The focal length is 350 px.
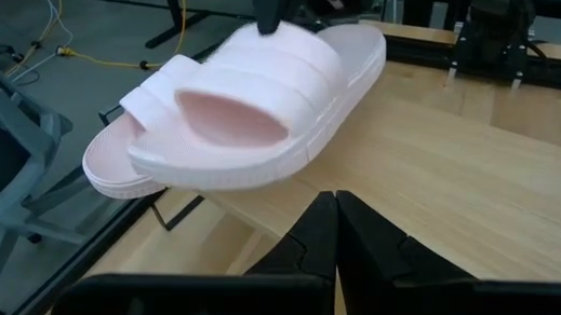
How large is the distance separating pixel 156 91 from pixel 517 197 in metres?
0.301

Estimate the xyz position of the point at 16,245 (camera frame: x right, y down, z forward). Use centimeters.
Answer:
(-117.5, 39.2, 161.0)

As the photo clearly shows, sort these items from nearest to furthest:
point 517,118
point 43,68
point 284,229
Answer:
point 284,229 < point 517,118 < point 43,68

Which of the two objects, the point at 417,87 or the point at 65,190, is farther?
the point at 65,190

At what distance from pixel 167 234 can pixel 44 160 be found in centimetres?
108.8

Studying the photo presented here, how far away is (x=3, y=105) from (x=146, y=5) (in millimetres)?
3105

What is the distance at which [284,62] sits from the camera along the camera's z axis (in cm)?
22.4

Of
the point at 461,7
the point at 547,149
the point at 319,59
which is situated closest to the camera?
the point at 319,59

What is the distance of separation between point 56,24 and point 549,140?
4358mm

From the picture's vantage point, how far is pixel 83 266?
1.346 feet

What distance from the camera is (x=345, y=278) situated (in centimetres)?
8.8

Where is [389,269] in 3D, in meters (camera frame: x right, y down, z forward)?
(0.019, 0.020, 0.061)

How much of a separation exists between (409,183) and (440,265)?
22.8 cm

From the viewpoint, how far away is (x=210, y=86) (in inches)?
8.56

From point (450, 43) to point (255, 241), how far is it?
59.3 cm

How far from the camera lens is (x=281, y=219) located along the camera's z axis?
0.863ft

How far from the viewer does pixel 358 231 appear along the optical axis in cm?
7.7

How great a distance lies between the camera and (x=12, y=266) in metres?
1.528

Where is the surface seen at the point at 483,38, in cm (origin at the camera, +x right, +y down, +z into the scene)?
(36.9, -21.7, 60.9)

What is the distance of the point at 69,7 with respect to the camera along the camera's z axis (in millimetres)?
4014

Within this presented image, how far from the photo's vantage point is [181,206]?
474 millimetres

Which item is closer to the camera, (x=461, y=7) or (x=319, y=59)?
(x=319, y=59)

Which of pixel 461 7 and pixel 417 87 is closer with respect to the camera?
pixel 417 87
